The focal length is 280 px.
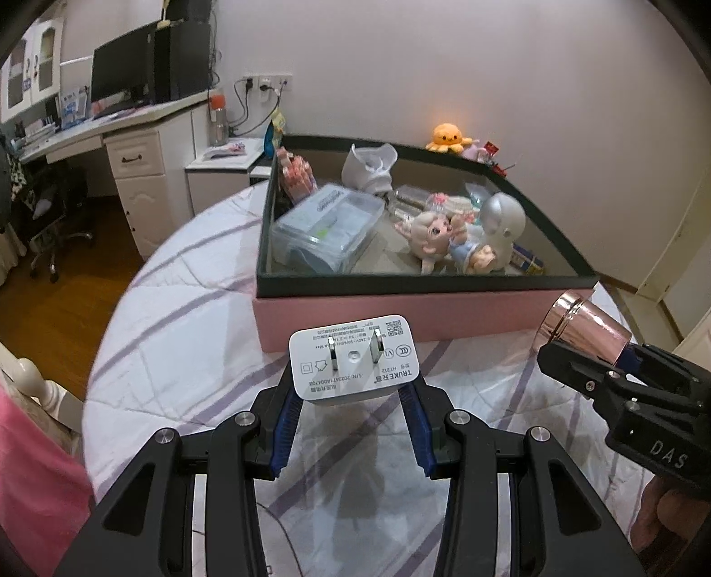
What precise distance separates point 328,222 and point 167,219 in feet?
3.598

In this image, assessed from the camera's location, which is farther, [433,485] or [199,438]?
[433,485]

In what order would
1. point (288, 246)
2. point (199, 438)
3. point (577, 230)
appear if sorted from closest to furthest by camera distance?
point (199, 438), point (288, 246), point (577, 230)

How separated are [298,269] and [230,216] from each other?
10.6 centimetres

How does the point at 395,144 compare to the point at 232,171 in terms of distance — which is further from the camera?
the point at 232,171

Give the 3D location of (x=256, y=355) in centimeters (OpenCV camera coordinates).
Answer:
(-5.6, 3.8, 14.8)

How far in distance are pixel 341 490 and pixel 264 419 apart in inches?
2.55

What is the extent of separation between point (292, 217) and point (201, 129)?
1197 millimetres

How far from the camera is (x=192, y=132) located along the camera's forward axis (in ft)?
2.954

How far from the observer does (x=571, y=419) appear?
0.144 metres

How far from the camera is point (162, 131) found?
0.698m

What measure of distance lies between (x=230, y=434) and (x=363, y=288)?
8.6 centimetres

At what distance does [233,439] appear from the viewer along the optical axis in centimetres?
6.5

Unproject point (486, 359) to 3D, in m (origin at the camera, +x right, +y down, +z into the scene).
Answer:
(0.091, 0.049, 0.174)

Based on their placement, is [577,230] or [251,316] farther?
[577,230]

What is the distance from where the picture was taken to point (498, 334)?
19.2 centimetres

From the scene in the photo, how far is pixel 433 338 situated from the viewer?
0.576 feet

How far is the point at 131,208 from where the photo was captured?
86.6 cm

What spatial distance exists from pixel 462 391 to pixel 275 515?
0.413 ft

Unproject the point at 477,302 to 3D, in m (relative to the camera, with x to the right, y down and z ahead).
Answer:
(0.072, 0.008, 0.153)

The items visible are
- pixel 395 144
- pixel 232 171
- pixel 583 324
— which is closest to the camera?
pixel 583 324

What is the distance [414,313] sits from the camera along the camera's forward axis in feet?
0.491

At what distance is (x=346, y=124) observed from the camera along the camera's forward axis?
1163 millimetres
